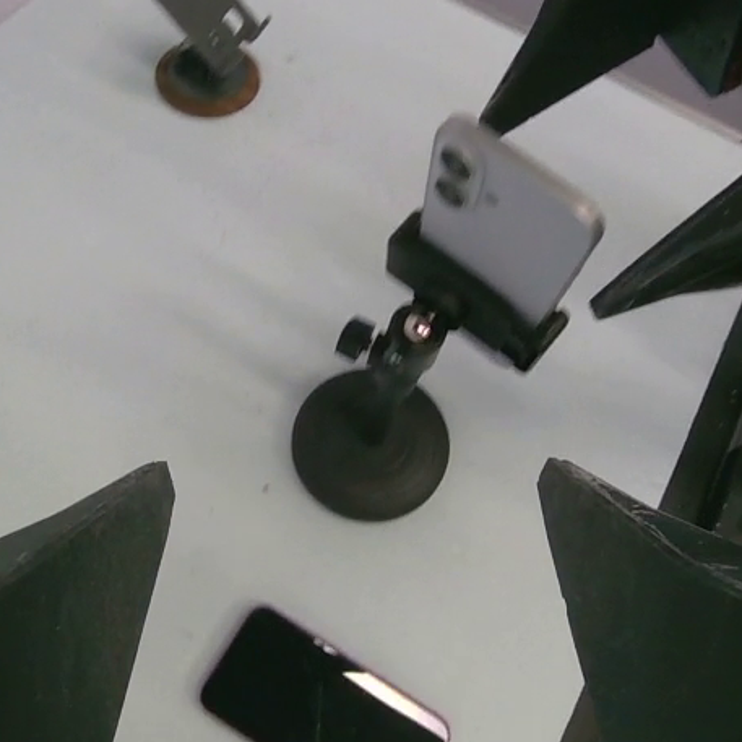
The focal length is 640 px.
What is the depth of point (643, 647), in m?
0.098
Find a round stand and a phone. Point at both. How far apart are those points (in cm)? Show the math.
Round stand: at (367, 483), depth ≈ 42.9 cm
Phone: at (518, 228), depth ≈ 23.8 cm
Difference in the image plane ≈ 13.4 cm
Depth difference = 42.9 − 23.8 = 19.1 cm
Total distance = √(difference in the image plane² + depth difference²) = √(13.4² + 19.1²) = 23.3 cm
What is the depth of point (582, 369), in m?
0.494
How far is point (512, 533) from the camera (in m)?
0.440
